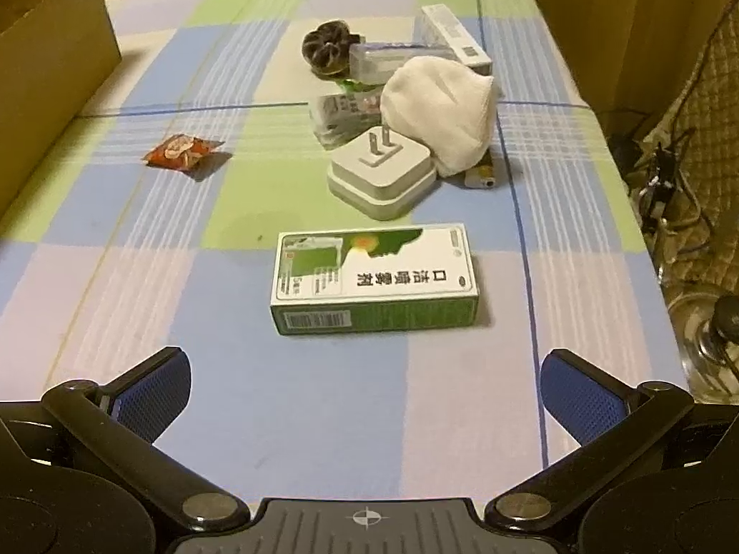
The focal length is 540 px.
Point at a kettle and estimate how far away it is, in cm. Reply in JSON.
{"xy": [725, 338], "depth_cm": 42.3}
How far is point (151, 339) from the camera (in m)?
0.324
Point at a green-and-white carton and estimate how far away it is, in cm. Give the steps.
Location: (375, 281)
Edges: (272, 286), (475, 275)
Size in pixels = √((475 - 272)² + (286 - 275)²) = 203 px
True size ≈ 11.8 cm
Distance from the camera = focal length × true size / size in pixels = 540 × 11.8 / 203 = 31.4 cm
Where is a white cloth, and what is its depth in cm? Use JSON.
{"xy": [443, 110], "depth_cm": 36.8}
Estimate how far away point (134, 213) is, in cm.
40.3
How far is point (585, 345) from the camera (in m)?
0.305
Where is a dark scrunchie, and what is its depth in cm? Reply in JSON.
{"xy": [329, 46], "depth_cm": 49.5}
